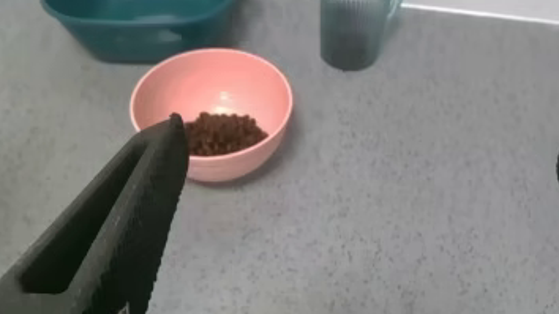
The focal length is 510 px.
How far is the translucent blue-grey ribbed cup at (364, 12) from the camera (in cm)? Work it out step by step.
True size ≈ 8.4 cm
Opposite edges: (321, 12), (395, 12)
Apparent size = 395 - 321 = 74 px
Distance = focal length · true size / apparent size = 510 · 8.4 / 74 = 57.9 cm
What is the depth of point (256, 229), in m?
0.470
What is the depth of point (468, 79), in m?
0.631
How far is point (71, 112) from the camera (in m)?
0.549
